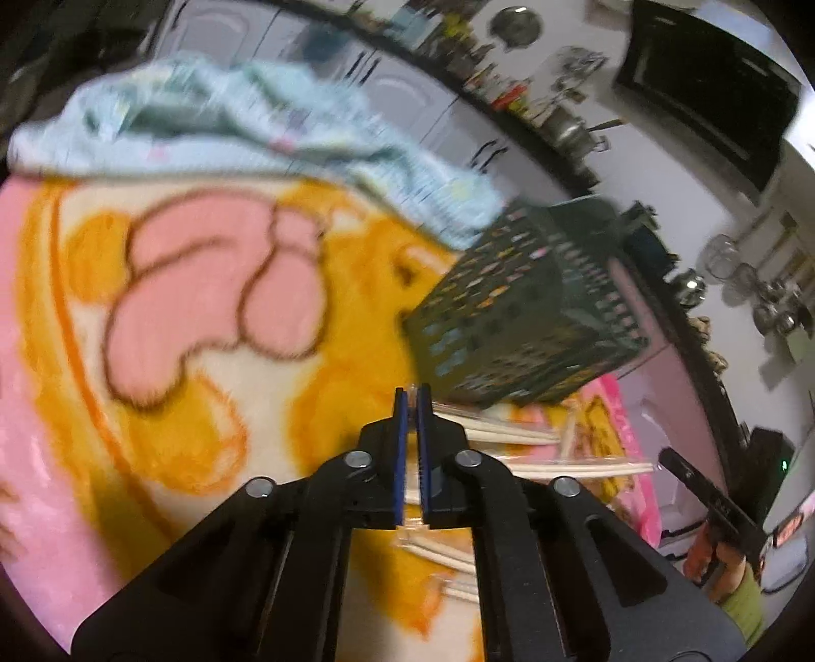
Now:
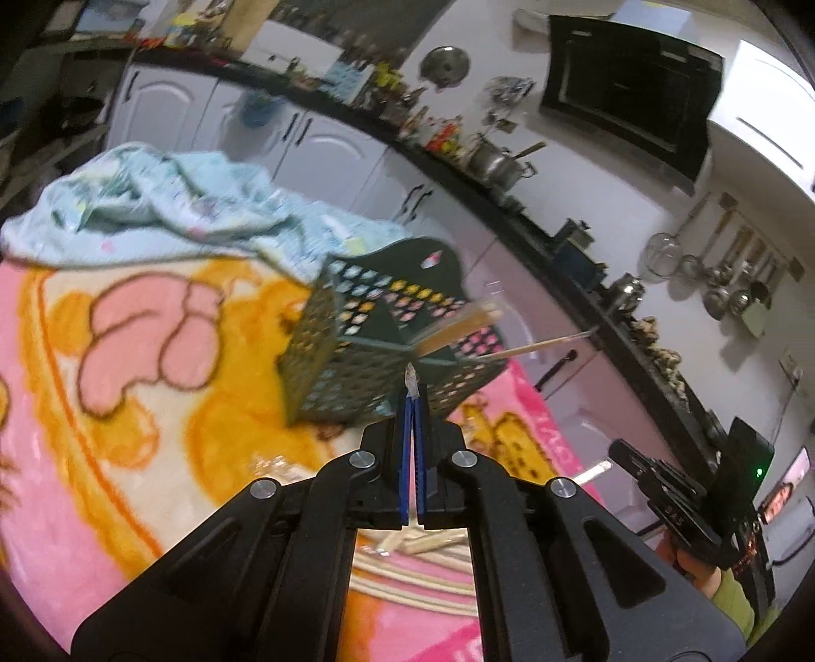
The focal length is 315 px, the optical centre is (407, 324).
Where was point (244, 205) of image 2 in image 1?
[343, 124]
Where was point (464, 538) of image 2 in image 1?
hidden
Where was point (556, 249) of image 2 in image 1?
[628, 229]
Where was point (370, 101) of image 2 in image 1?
[436, 50]
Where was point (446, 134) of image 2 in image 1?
[514, 94]
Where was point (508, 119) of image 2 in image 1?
[577, 90]
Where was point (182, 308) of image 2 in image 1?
[267, 239]
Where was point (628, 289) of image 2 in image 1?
[691, 285]
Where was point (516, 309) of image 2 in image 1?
hidden
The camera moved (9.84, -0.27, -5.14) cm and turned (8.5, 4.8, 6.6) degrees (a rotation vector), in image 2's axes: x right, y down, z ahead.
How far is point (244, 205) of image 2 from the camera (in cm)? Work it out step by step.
In image 1: (343, 124)
Lens distortion: too large to triangulate
Depth ≈ 33.7 cm
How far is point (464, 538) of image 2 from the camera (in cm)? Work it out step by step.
In image 1: hidden, so can't triangulate
Depth ≈ 23.0 cm
